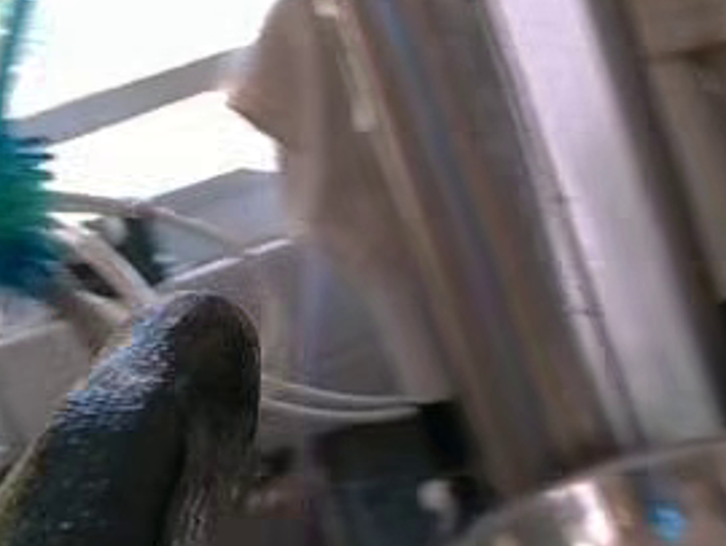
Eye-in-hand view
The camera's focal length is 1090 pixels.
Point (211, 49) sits 69.9 centimeters from the camera.
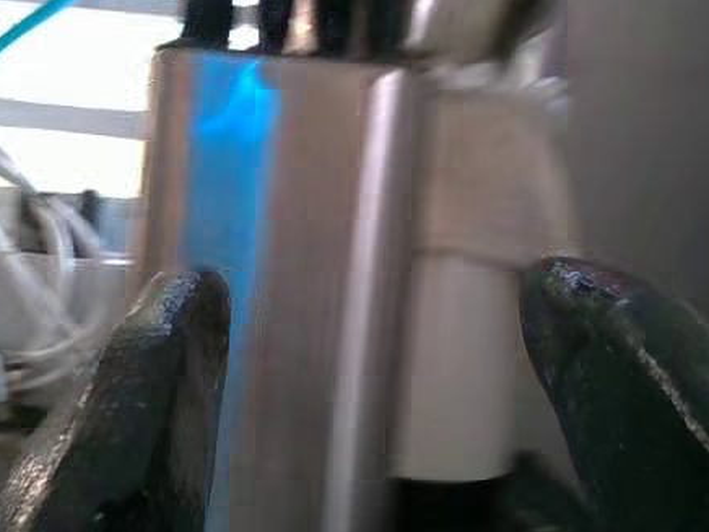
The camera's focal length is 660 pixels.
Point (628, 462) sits 7.5 centimeters from the camera.
